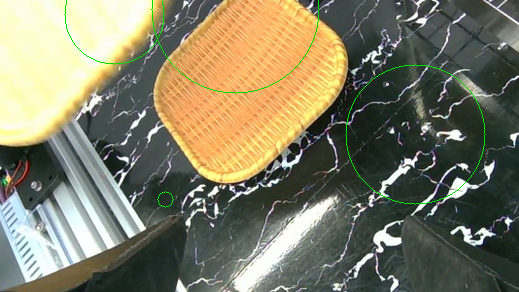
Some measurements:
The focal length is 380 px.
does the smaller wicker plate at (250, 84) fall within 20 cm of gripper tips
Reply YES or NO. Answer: NO
